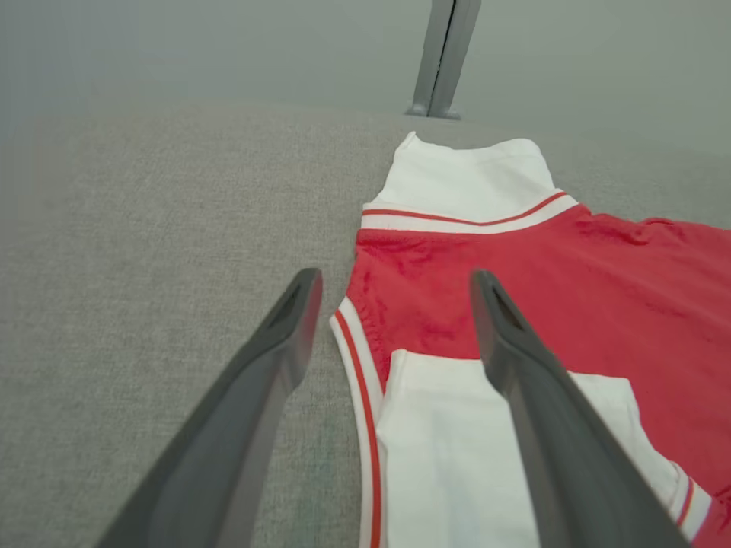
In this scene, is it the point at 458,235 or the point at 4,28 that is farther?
the point at 4,28

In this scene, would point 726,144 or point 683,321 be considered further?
point 726,144

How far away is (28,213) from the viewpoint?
9.26 inches

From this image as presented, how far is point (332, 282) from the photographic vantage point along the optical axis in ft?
0.704

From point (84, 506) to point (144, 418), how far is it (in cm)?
3.6

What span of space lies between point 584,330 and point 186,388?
0.213 metres

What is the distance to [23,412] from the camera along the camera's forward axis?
0.161 metres

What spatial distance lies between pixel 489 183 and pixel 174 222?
22.2 cm

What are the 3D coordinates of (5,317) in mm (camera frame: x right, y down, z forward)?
(-183, 22, 188)

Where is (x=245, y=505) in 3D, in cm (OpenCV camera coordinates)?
(-2.0, 3.9, 6.3)

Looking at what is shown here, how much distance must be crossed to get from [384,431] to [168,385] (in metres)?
0.100

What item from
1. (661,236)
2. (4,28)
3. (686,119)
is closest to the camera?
(661,236)

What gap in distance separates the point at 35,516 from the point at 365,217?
203 mm

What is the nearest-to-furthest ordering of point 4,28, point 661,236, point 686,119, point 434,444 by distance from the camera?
point 434,444 < point 661,236 < point 4,28 < point 686,119

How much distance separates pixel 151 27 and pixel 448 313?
0.659 m

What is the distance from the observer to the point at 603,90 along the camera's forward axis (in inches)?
25.03

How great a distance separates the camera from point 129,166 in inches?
10.58

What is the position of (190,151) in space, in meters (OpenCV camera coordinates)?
(-0.134, -0.094, 0.285)

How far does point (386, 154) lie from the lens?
30.5 centimetres

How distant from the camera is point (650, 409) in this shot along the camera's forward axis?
185mm

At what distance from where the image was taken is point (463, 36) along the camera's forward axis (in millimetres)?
573

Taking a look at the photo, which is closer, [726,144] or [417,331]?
[417,331]

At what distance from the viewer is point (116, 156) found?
27.6cm
